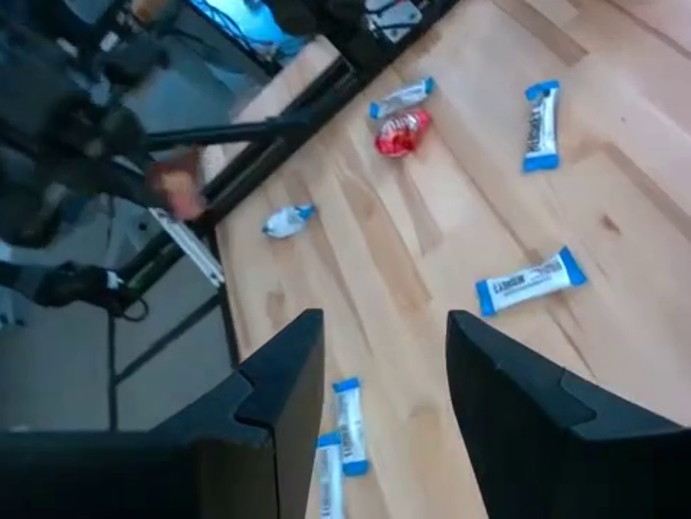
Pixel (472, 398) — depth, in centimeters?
9.0 cm
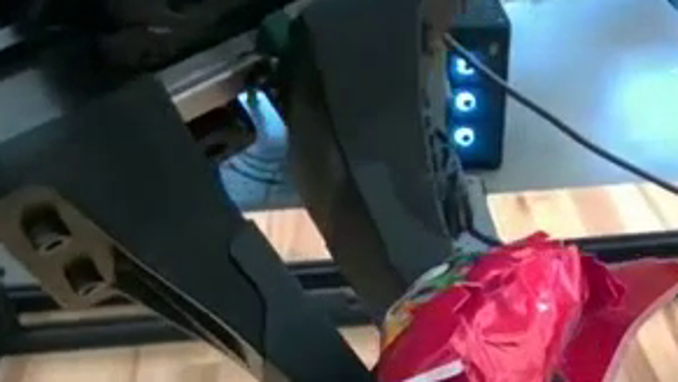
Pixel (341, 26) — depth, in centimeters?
11.8 cm
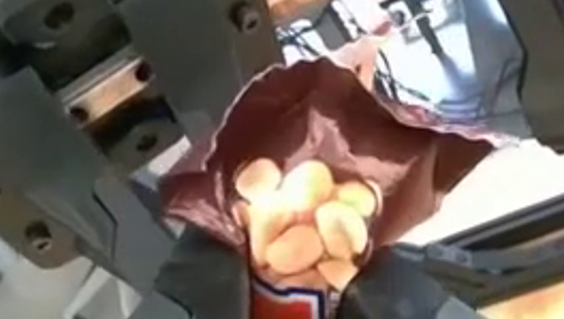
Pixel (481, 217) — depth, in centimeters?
63.7 cm
